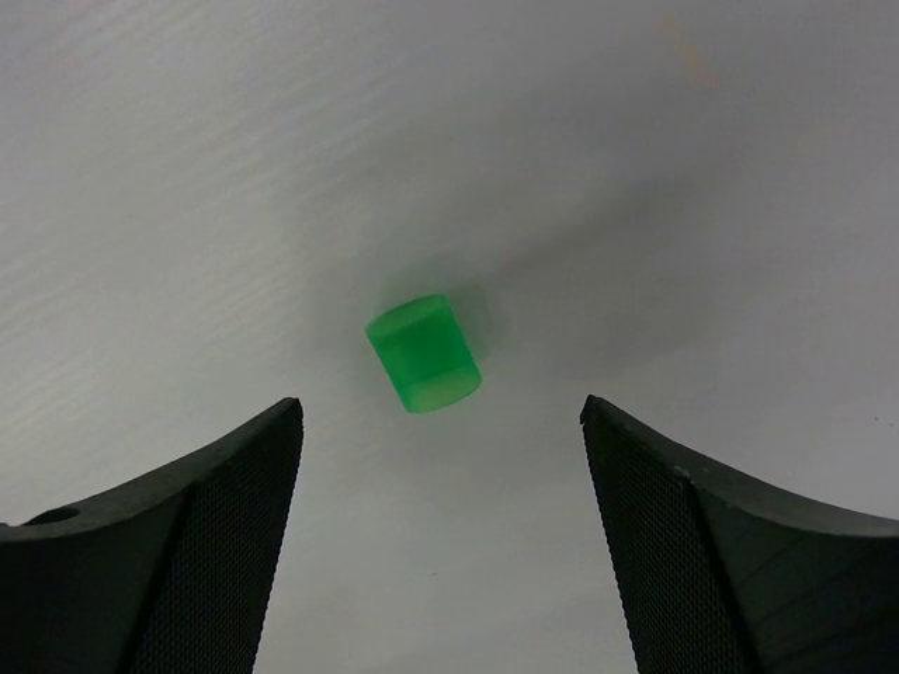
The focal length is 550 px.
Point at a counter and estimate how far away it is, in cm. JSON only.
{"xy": [674, 169], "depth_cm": 15.4}
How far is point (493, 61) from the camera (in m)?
0.139
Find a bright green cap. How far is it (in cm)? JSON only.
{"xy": [422, 353], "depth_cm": 16.6}
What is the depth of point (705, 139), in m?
0.150
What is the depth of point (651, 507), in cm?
10.3
